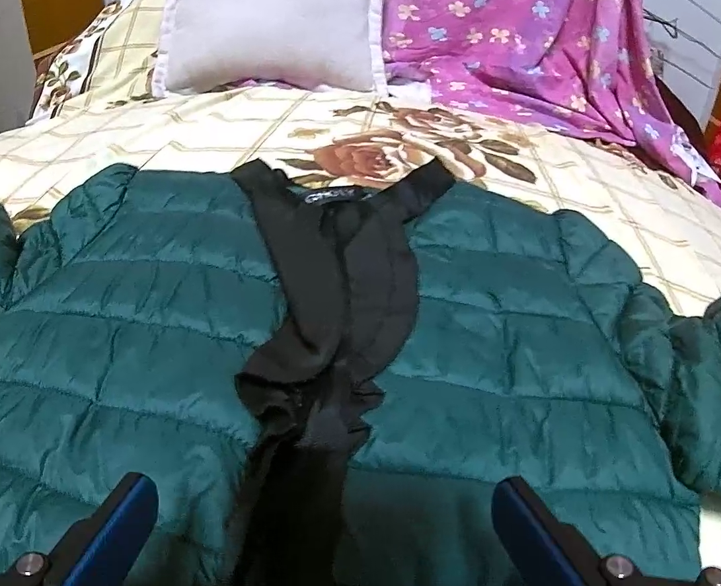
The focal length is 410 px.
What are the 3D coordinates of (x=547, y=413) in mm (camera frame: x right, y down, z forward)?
(92, 55, 175)

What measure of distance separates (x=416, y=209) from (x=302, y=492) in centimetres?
19.9

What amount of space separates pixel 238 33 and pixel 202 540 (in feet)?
2.350

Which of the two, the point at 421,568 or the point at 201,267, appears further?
the point at 201,267

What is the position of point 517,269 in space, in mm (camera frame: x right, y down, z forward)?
(99, -18, 242)

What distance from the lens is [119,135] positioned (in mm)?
452

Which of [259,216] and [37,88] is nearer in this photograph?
[259,216]

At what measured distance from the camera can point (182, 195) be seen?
273mm

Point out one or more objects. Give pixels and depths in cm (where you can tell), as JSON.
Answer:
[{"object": "pale square pillow", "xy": [273, 2]}, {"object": "cream checked bedspread", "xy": [221, 121], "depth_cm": 46.2}, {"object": "purple flowered sheet", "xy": [525, 9]}, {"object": "dark green quilted jacket", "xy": [128, 333], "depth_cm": 18.2}]

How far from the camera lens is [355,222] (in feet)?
0.827

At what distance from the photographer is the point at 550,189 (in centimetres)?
40.0

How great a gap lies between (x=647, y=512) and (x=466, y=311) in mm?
145

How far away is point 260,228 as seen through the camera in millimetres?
250

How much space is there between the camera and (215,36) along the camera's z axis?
1.851 feet

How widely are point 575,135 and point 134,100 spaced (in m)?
0.830

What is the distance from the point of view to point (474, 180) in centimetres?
38.5

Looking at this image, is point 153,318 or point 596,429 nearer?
point 596,429

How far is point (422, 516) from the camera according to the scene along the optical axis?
132mm
